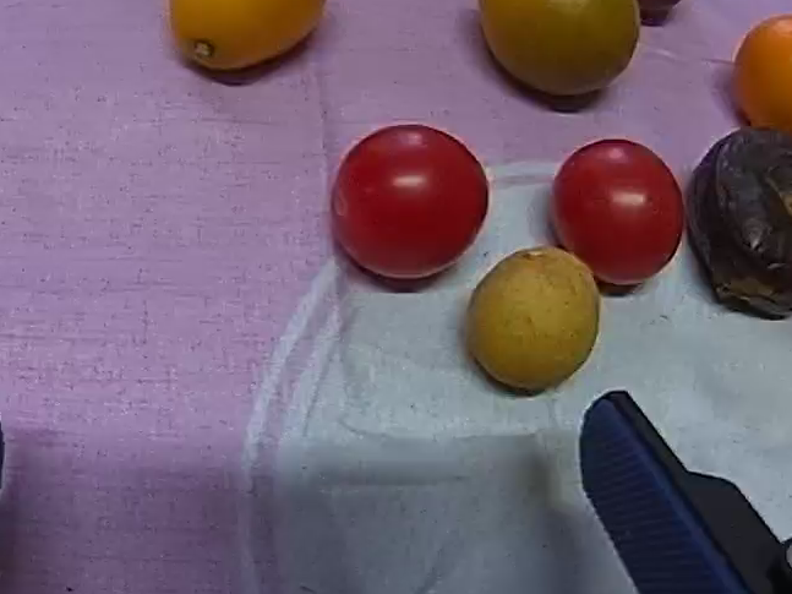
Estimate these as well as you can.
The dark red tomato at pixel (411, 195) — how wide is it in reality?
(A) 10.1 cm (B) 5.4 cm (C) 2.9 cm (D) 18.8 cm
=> C
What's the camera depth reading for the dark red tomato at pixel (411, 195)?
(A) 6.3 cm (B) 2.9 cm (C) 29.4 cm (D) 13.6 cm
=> D
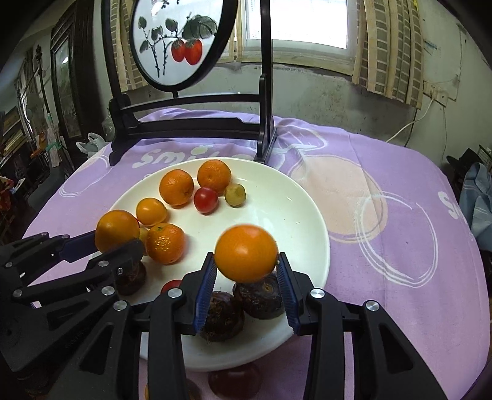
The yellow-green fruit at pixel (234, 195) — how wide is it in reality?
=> 2.5 cm
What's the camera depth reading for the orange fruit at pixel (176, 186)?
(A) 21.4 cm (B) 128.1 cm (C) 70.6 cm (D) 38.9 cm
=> A
